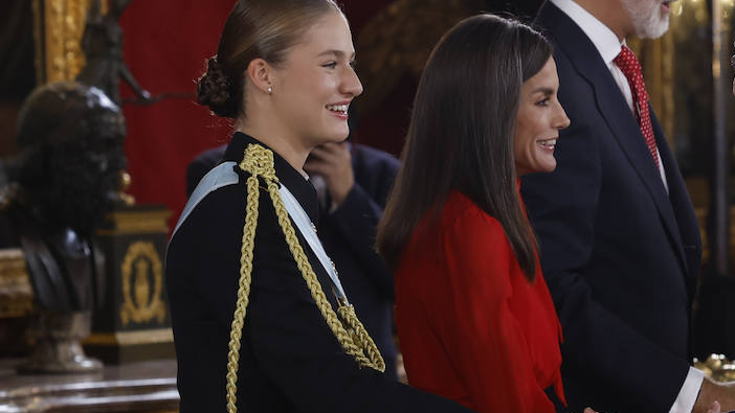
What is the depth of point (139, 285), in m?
10.27
